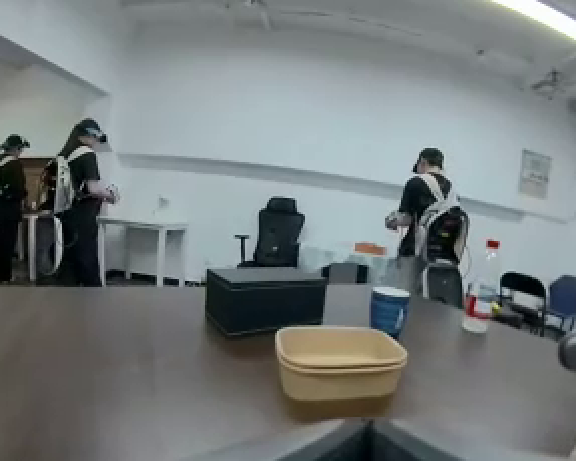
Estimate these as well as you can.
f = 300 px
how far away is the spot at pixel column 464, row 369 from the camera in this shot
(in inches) about 16.7 inches
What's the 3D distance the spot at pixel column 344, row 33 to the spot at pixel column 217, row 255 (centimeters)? about 328.4 centimeters
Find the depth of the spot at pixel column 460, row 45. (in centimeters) about 311.4 centimeters
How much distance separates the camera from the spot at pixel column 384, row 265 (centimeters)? about 276.6 centimeters
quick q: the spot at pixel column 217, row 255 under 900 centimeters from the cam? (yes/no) yes
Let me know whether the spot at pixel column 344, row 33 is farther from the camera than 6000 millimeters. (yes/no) no
